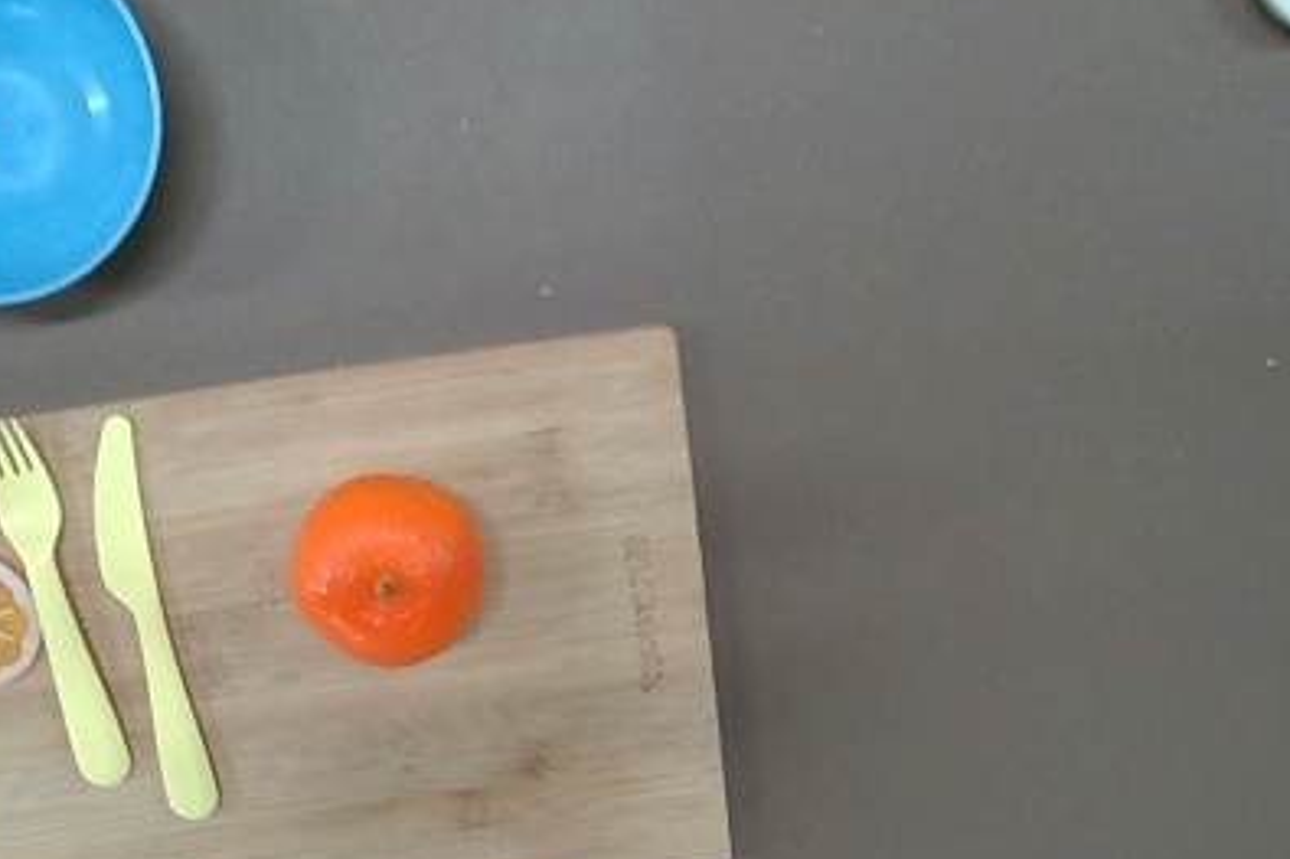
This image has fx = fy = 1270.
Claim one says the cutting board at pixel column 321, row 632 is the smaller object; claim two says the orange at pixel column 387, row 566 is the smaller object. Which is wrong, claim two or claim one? claim one
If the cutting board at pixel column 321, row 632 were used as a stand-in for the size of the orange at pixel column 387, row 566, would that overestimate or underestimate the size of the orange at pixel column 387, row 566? overestimate
